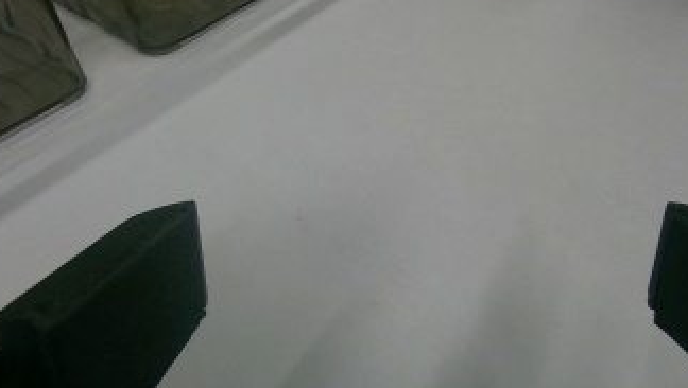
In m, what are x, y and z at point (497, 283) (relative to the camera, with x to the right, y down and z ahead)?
(0.051, 0.030, 0.150)

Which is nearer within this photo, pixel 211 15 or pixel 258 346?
pixel 258 346

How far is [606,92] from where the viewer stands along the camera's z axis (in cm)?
21.6

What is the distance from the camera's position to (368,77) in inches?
8.35

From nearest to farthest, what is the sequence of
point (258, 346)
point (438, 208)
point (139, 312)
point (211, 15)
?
point (139, 312)
point (258, 346)
point (438, 208)
point (211, 15)

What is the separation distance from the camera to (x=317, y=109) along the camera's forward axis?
197 millimetres

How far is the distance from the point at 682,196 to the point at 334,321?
15.1 cm

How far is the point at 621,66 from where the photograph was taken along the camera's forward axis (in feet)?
0.757

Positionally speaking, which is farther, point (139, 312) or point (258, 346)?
point (258, 346)

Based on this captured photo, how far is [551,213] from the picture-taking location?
169 mm

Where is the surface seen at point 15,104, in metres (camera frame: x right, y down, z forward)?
(-0.117, -0.032, 0.174)

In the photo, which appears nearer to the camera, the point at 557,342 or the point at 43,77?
the point at 557,342

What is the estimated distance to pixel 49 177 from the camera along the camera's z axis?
168 mm

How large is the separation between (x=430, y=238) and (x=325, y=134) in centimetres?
6.1

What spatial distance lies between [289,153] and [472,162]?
73 mm

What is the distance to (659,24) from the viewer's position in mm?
261

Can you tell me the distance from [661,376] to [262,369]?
11.9 centimetres

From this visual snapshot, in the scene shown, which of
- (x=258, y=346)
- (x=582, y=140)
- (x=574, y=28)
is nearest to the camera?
(x=258, y=346)

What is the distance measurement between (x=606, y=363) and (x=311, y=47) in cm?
17.9

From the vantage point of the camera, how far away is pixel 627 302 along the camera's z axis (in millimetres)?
147

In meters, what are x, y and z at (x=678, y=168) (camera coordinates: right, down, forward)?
(0.145, -0.011, 0.187)

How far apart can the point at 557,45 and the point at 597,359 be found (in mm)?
172

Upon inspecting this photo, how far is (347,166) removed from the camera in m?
0.178
